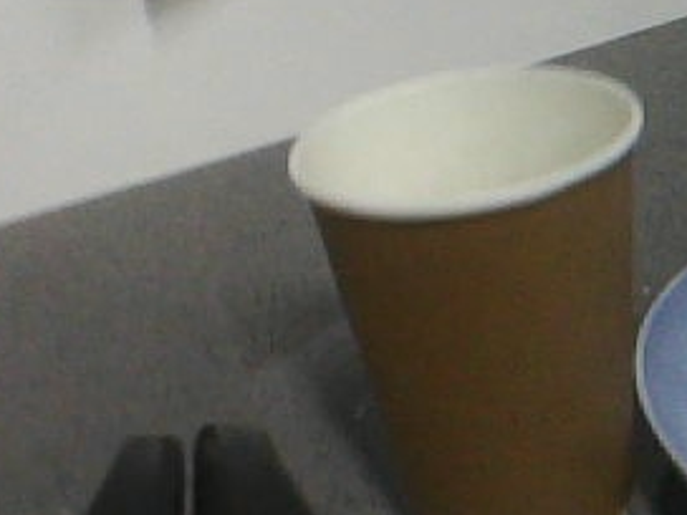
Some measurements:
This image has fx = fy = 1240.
### How far does the spot located at (491, 329) lie from the point of view of this shot? Measure in centimeters.
Approx. 31 centimetres.

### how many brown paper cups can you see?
there's just one brown paper cup.

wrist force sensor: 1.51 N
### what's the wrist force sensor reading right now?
the wrist force sensor reads 1.51 N.

### What is the Euclidean distance between the spot located at (491, 329) and the spot at pixel (372, 301)? Measure in centimeters.
Approx. 3 centimetres.

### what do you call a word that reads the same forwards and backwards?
a palindrome

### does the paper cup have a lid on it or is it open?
it's open at the top, with no lid on it.

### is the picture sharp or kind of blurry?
it's kind of blurry and grainy, without much fine detail.

